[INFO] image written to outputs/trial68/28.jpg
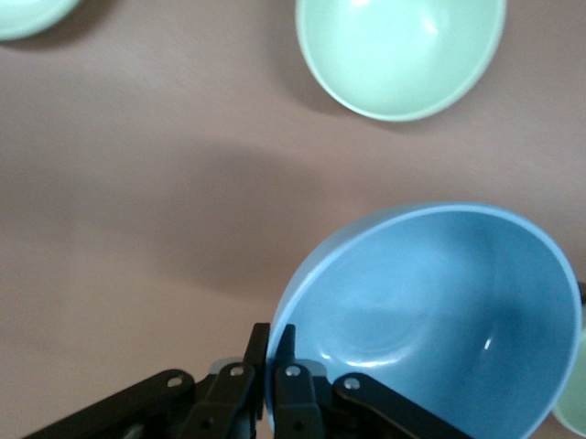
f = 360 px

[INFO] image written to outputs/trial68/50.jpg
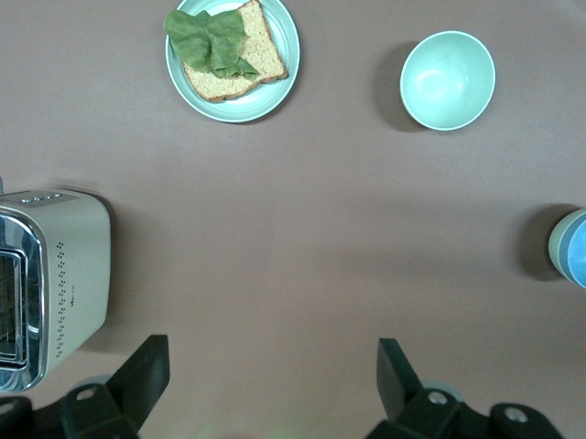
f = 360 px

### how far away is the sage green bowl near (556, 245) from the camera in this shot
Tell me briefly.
21.9 inches or so.

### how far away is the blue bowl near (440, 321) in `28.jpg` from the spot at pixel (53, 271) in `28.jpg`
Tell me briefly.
The distance is about 13.8 inches.

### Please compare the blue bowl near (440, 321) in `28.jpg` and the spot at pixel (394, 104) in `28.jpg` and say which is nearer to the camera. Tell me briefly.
The blue bowl near (440, 321) in `28.jpg` is in front.

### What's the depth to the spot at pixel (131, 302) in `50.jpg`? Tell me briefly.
24.7 inches from the camera.

